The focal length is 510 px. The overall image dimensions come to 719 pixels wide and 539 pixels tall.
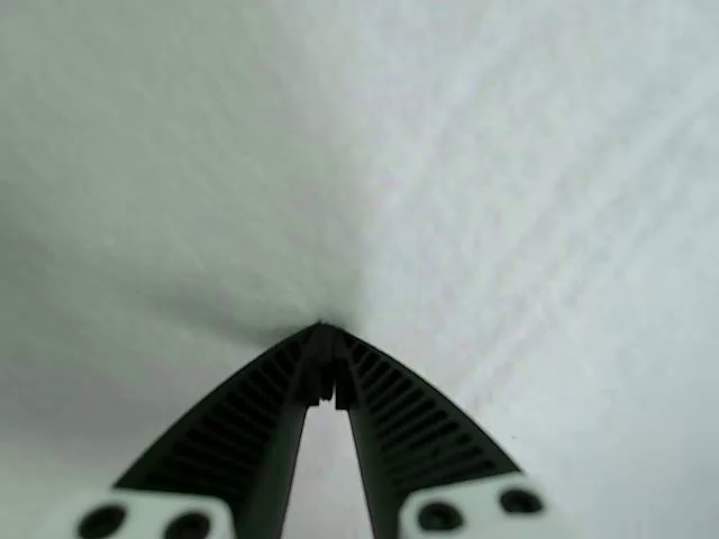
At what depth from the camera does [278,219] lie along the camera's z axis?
0.406 ft

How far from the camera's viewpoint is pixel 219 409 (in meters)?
0.097

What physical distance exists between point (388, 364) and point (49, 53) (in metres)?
0.093

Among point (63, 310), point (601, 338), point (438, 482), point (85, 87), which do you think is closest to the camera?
point (438, 482)

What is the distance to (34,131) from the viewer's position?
0.104 metres

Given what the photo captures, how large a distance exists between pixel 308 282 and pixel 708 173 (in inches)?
4.36

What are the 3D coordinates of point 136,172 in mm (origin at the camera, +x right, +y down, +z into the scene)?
(-49, -21, 112)

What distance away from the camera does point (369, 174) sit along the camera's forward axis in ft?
0.395

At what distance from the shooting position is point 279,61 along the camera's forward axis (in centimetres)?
10.4

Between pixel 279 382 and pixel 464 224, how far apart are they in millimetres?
62

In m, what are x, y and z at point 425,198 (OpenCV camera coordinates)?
(0.016, -0.018, 0.126)

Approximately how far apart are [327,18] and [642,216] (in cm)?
9.9

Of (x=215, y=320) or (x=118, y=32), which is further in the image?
(x=215, y=320)

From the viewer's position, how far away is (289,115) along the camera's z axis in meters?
0.110

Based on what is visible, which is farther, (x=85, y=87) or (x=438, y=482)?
(x=85, y=87)

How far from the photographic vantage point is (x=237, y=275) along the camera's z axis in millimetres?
130

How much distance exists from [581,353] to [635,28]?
0.320 feet

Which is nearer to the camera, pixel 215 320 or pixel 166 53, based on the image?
pixel 166 53

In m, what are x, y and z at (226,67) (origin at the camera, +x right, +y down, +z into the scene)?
(-0.027, -0.041, 0.104)

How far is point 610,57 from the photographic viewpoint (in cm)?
11.5

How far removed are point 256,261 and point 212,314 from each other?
21mm

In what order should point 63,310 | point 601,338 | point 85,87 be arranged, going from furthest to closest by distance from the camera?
point 601,338
point 63,310
point 85,87

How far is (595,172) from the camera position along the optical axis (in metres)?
0.130
